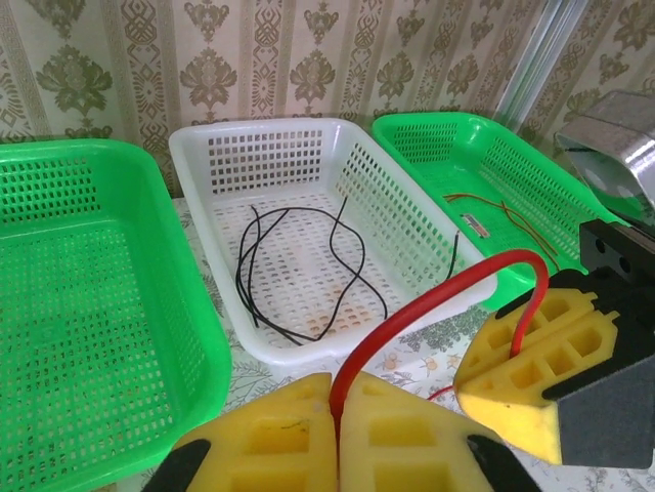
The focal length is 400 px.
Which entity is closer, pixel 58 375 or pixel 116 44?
pixel 58 375

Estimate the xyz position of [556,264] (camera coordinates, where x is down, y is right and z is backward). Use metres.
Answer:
(0.027, 0.336, -0.591)

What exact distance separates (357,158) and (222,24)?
23.6 centimetres

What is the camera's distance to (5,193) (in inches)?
17.01

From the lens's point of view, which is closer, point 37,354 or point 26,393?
point 26,393

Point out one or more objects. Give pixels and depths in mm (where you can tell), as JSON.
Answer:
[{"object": "red cable", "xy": [483, 265]}, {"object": "white basket", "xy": [262, 131], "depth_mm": 536}, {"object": "black cable", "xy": [241, 278]}]

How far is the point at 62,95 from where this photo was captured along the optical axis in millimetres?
426

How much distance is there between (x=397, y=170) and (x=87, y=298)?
1.256ft

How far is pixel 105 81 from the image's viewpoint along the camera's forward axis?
435 mm

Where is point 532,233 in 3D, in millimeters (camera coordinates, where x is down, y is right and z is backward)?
(-22, 323, -634)

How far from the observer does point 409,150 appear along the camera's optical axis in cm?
68.9

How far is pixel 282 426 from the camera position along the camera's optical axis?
73mm

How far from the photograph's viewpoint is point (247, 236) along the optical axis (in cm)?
51.7

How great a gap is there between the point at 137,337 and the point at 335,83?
419 millimetres

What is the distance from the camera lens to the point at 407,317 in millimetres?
79

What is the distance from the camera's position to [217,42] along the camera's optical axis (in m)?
0.461

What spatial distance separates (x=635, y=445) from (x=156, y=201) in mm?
405

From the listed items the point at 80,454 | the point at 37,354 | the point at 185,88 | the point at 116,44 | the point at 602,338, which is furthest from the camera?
the point at 185,88
